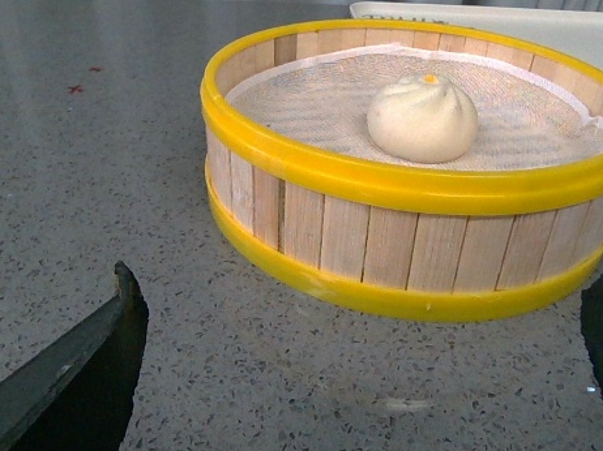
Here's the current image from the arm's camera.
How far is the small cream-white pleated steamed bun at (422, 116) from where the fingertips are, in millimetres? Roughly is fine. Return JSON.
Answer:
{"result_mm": 167}
